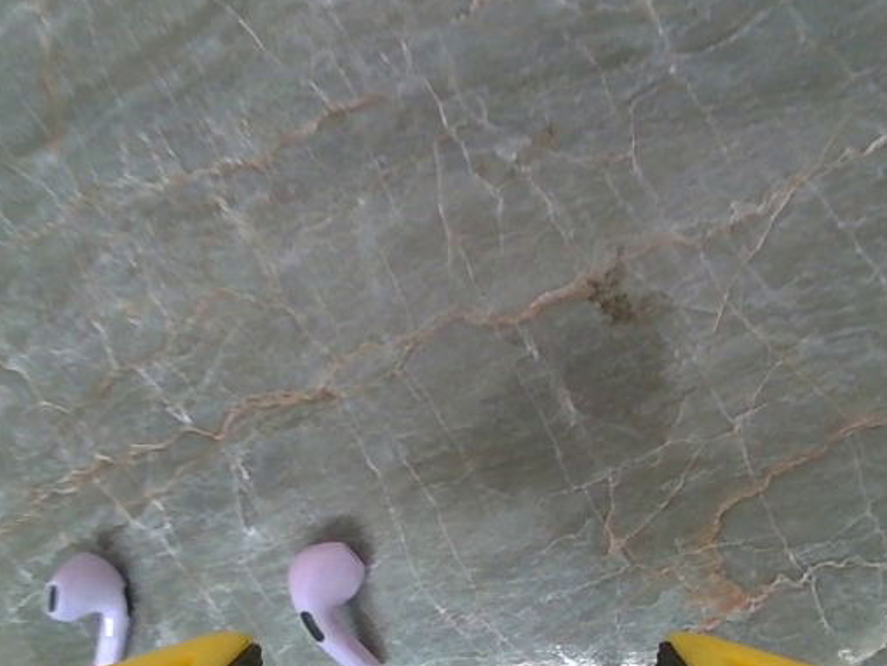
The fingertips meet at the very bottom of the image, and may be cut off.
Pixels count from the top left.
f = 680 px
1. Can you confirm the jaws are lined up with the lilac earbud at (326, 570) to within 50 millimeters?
Yes.
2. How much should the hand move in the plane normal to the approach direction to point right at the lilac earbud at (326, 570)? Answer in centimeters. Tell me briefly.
Move the gripper 2.8 centimeters left and 2.2 centimeters down.
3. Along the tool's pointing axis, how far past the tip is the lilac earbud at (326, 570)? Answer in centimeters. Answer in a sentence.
Along where the gripper points, the separation between its tips and the lilac earbud at (326, 570) is 4.6 centimeters.
